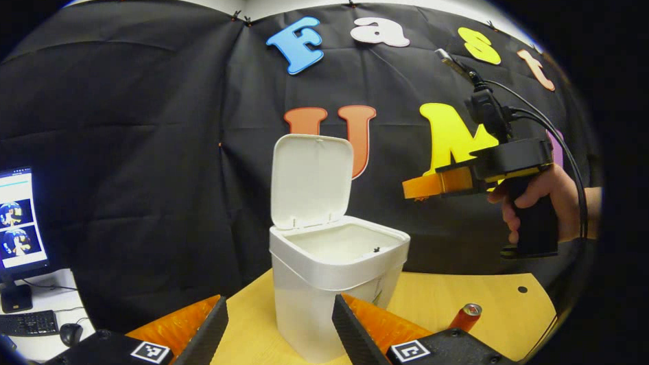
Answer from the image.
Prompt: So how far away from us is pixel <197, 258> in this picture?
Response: Around 69.0 centimetres.

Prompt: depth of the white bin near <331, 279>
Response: Roughly 25.3 centimetres from the viewpoint.

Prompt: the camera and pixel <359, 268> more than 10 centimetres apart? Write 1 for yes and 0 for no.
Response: 1

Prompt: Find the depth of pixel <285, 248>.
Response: Close to 31.9 centimetres.

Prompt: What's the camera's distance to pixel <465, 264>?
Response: Looks like 62.5 centimetres.

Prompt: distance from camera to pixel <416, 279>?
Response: It's about 66.4 centimetres away.

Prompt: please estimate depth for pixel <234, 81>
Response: Looks like 79.3 centimetres.

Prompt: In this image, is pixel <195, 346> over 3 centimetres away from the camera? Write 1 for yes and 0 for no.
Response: 1

